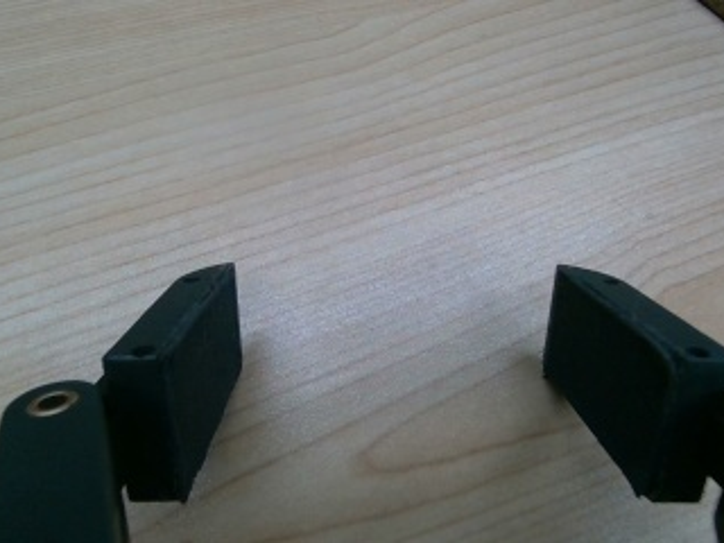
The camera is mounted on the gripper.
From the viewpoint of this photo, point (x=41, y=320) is 0.112 m away.
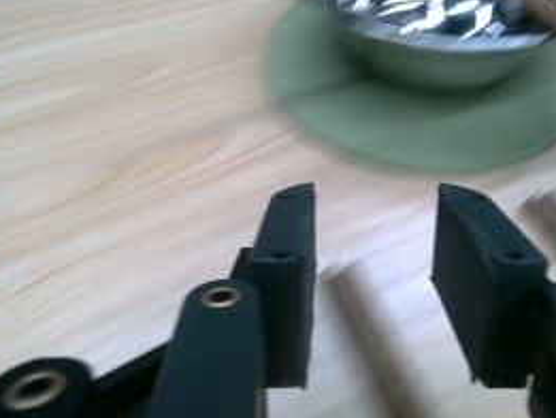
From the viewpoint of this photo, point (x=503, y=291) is 0.067 m away.
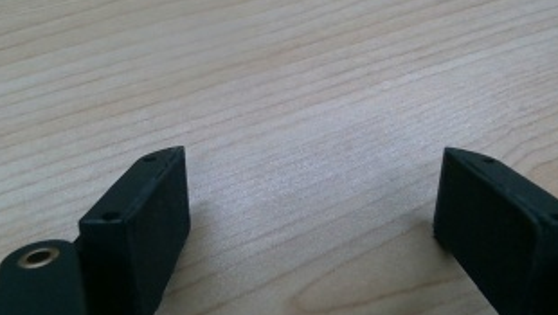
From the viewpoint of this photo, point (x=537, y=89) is 0.132 m away.
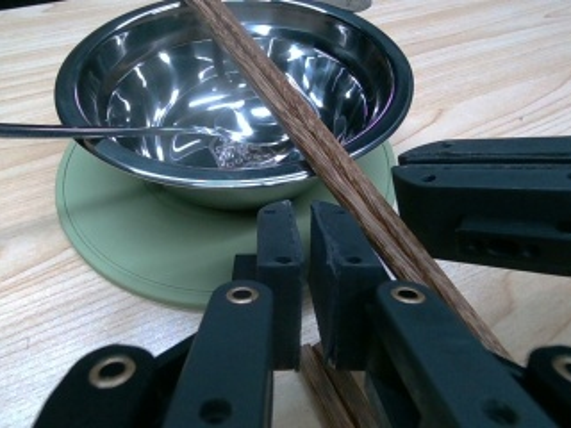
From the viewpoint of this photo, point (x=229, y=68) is 0.199 m away.
